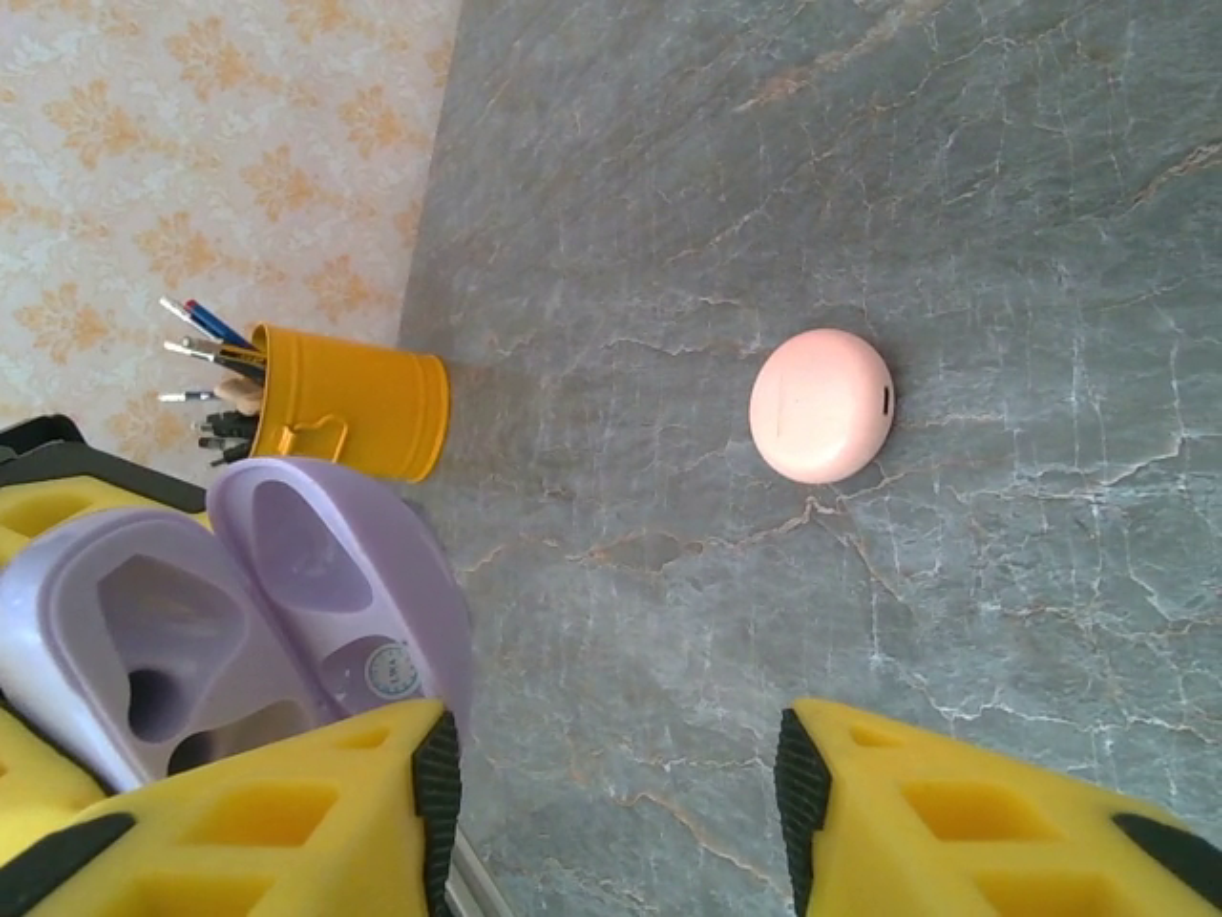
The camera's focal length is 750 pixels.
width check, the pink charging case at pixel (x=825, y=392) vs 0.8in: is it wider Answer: yep
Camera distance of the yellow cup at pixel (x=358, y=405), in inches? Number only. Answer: 18.3
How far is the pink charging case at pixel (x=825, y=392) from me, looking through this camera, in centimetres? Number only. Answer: 22.8
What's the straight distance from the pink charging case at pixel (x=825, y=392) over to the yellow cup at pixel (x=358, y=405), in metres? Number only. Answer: 0.327
